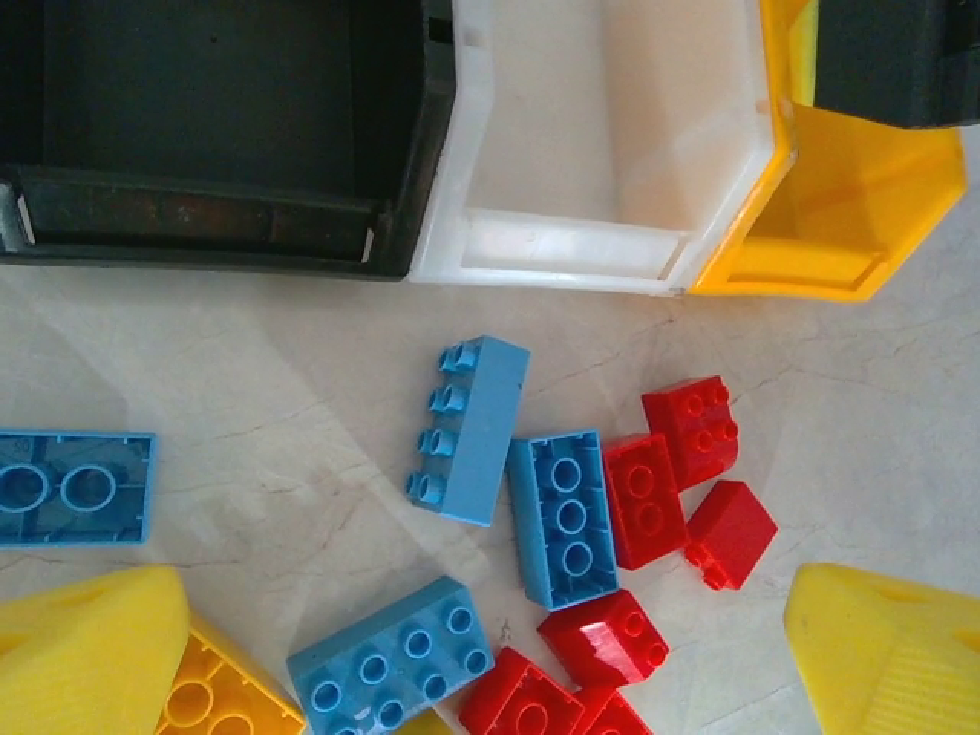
Towing the blue lego at pixel (77, 489) and the red lego at pixel (729, 529) away from the lens together, is the red lego at pixel (729, 529) the trailing one?
Options: no | yes
Answer: no
With one ping from a sonar on the camera, would it pick up the echo off the blue lego at pixel (77, 489) before the one off the red lego at pixel (729, 529)?
Options: yes | no
Answer: yes
Which has fewer pixel columns between it and the image's left edge: the blue brick at pixel (365, 680) or the red lego at pixel (729, 529)?
Options: the blue brick | the red lego
Answer: the blue brick
After swapping the positions of the blue lego at pixel (77, 489) and the blue brick at pixel (365, 680) in an editor, which side of the blue brick at pixel (365, 680) is the blue lego at pixel (77, 489) on, right or left?
Options: left | right
Answer: right
An arm moving in from the image's left side grabs the first object it reaches horizontally. Which is it, the red lego at pixel (729, 529) or the blue lego at pixel (77, 489)?
Options: the red lego | the blue lego
Answer: the blue lego
